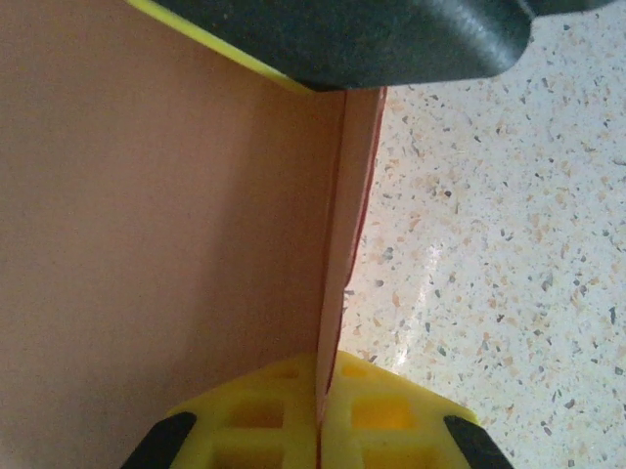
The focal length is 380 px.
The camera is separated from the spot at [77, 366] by 3.3 inches.
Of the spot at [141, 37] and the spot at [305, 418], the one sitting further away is the spot at [141, 37].
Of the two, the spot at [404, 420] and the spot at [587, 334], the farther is the spot at [587, 334].
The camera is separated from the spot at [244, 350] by 3.6 inches.
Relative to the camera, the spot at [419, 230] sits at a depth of 4.4 inches.
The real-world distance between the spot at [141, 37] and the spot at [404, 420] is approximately 4.2 inches.
